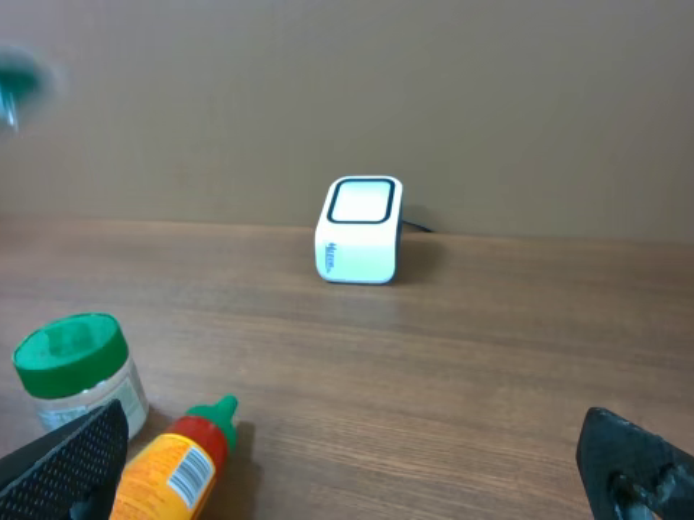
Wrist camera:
The ribbed green nozzle @ x=217, y=412 is, relative to the gripper in this image, on the left.
From the camera's view, relative to the ribbed green nozzle @ x=217, y=412, the green ribbed cap @ x=70, y=356 is on the left.
